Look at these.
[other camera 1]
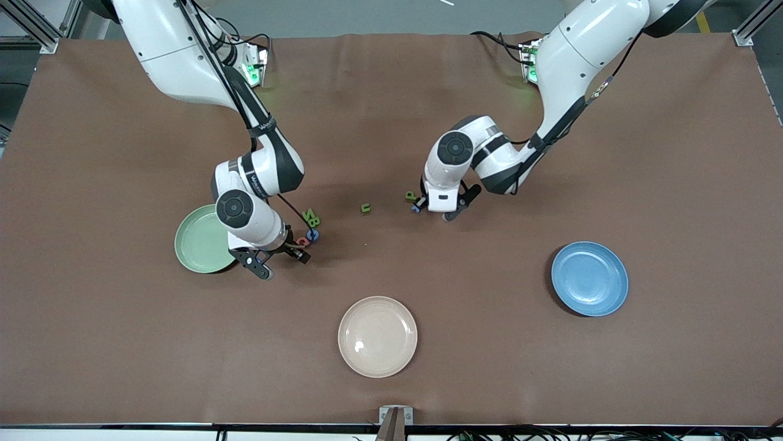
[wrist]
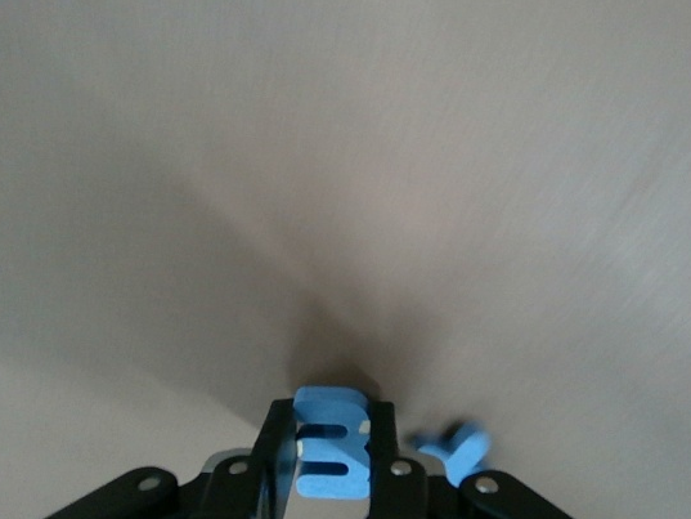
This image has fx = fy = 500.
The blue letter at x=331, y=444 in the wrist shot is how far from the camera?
154 millimeters
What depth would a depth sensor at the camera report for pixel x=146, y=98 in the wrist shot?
139 millimeters
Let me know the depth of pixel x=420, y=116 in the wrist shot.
135 millimeters
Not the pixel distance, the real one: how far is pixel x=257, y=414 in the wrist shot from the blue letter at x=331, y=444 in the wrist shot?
27 millimeters
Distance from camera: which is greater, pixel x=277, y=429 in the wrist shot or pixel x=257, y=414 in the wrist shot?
pixel x=257, y=414 in the wrist shot
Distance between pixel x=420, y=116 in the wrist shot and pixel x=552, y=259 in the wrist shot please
57 millimeters
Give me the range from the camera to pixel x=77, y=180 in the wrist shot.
146 millimeters
